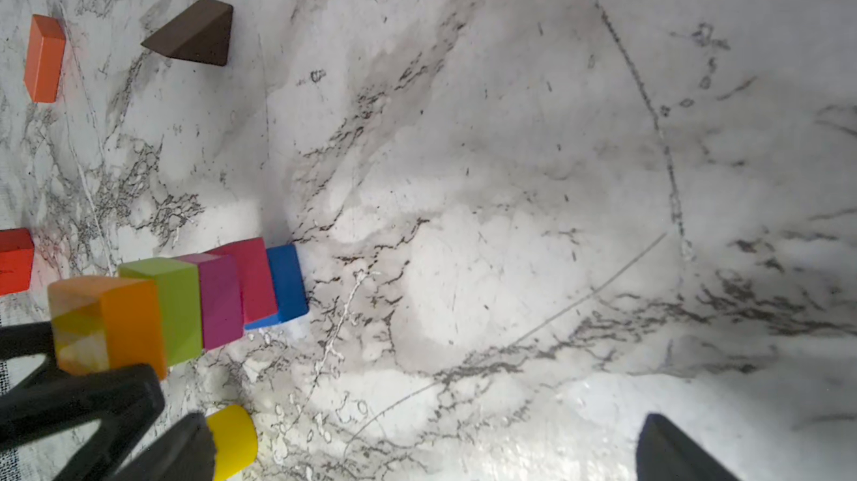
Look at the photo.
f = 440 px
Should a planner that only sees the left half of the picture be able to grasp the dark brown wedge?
Yes

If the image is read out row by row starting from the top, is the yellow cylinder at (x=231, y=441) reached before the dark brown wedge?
No

